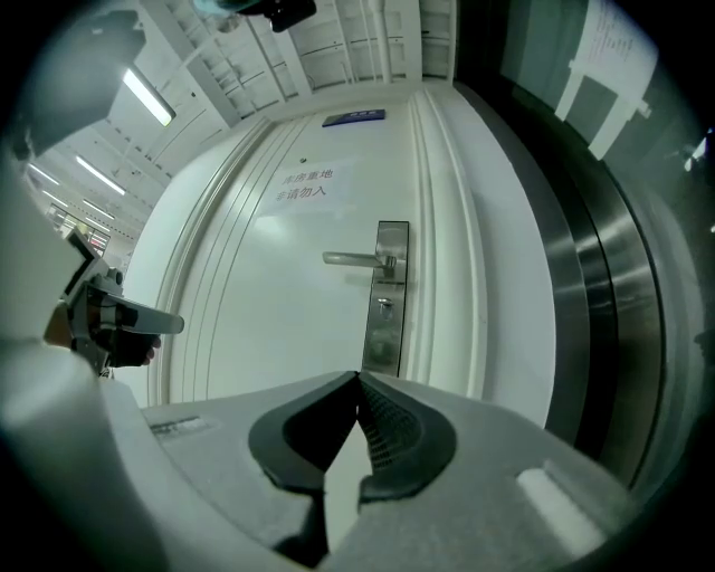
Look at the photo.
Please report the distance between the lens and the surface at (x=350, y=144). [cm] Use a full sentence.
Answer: The distance between the lens and the surface at (x=350, y=144) is 51.4cm.
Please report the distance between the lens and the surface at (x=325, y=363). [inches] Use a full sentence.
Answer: The surface at (x=325, y=363) lies at roughly 12.4in from the camera.
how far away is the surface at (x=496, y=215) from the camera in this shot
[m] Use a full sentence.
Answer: From the viewpoint of this photo, the surface at (x=496, y=215) is 0.290m away.
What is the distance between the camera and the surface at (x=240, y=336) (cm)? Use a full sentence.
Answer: The surface at (x=240, y=336) sits 37.2cm from the camera.
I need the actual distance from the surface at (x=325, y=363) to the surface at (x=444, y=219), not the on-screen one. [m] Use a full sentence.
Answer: The estimated distance from the surface at (x=444, y=219) to the surface at (x=325, y=363) is 0.375m.
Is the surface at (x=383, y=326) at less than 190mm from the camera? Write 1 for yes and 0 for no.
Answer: 0
